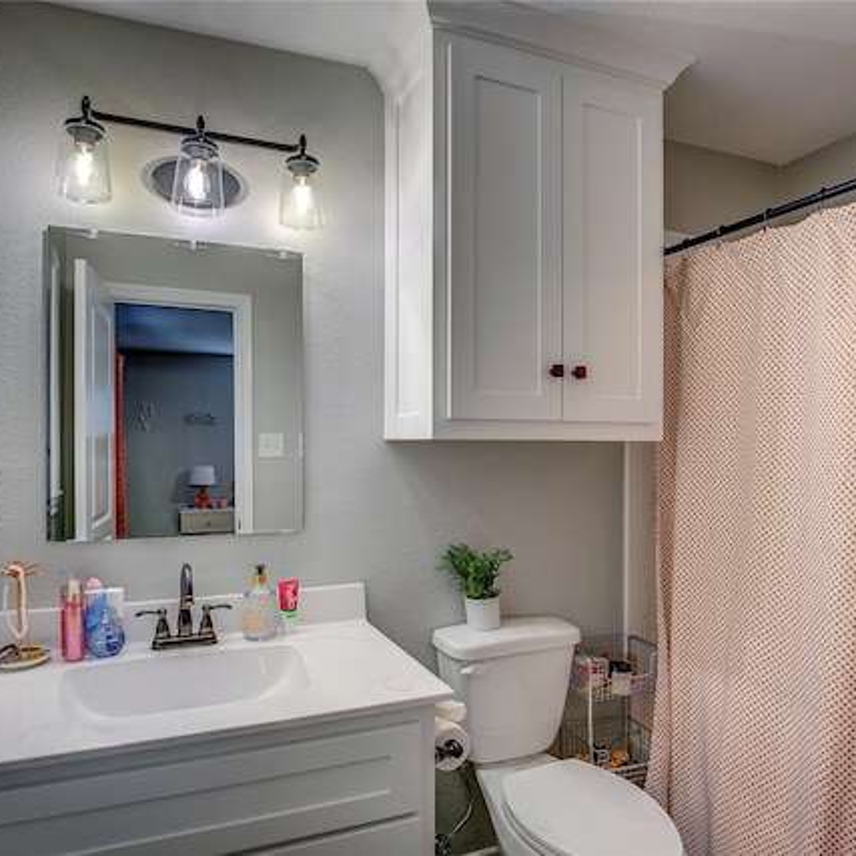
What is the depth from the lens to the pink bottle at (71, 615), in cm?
143.7
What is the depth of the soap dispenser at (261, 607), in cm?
159.9
